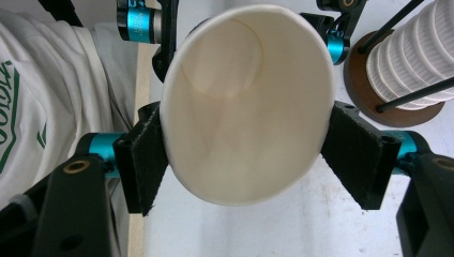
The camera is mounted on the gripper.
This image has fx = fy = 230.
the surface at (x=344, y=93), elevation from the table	0 centimeters
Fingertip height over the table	11 centimeters
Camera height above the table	22 centimeters
